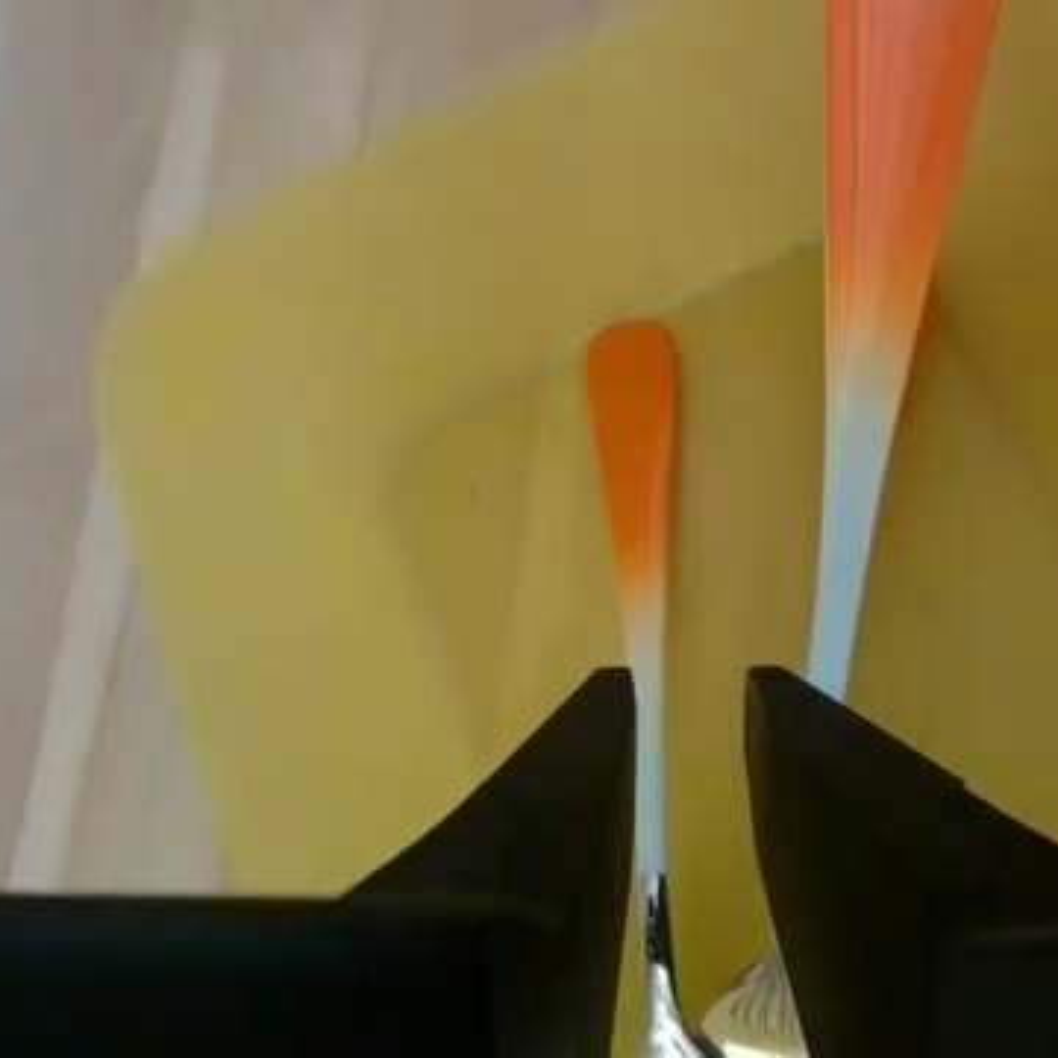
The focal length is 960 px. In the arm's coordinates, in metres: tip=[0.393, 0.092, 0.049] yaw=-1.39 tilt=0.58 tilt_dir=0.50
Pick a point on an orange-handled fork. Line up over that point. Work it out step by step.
Orange-handled fork: at (636, 442)
Where the gripper would land: (723, 713)
Error right in the image ≈ -0.014 m
Error up in the image ≈ 0.048 m
Image right, in the arm's axes = (cos(yaw), sin(yaw)) = (cos(-1.39), sin(-1.39)) = (0.180, -0.984)
Image up, in the arm's axes = (-sin(yaw), cos(yaw)) = (0.984, 0.180)
Move = error right × image right + error up × image up = -0.014 × (0.180, -0.984) + 0.048 × (0.984, 0.180) = (0.045, 0.022) m
Goal = tip + move = (0.393, 0.092) + (0.045, 0.022) = (0.438, 0.114) m
Length of the move = √(0.045² + 0.022²) = 0.050 m
Lined up before the move (within 0.02 m)? 0.050 ≥ 0.02, so no
